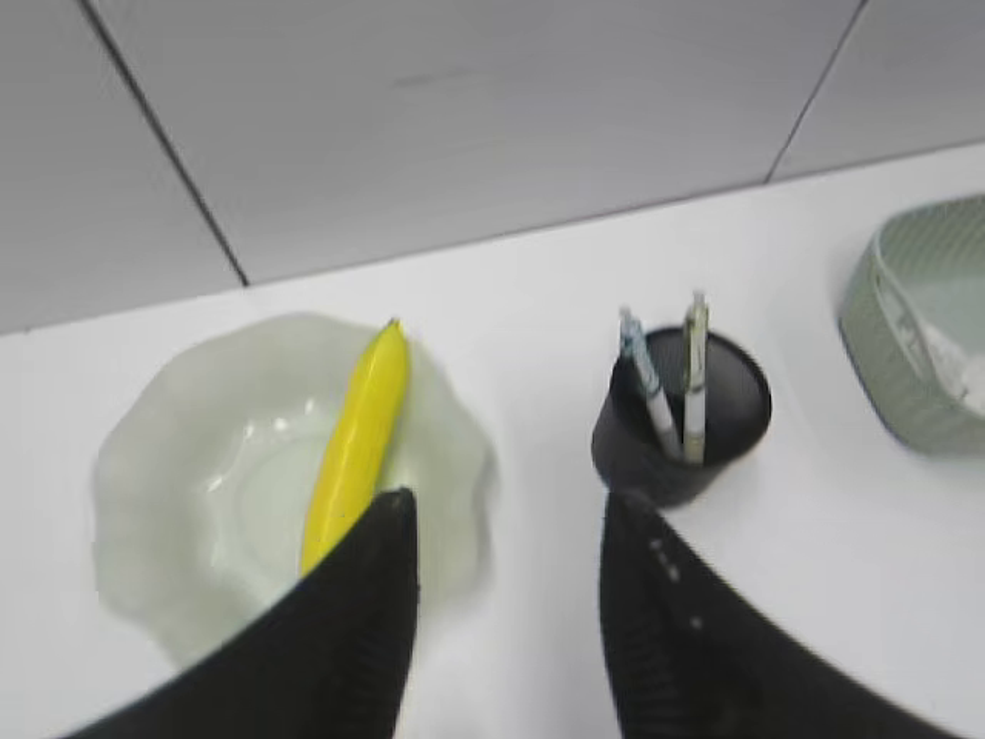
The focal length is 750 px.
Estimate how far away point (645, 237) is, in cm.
55.6
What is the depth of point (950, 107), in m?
0.551
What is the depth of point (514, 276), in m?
0.541
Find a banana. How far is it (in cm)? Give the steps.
Location: (359, 438)
Opposite edges: (330, 441), (385, 459)
Span in the image = √((385 - 330)² + (459 - 441)²) = 58 px
Actual span ≈ 3.3 cm
Depth = focal length · actual span / span in the image = 750 · 3.3 / 58 = 42.7 cm
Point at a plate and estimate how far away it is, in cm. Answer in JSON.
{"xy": [170, 508], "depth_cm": 44.5}
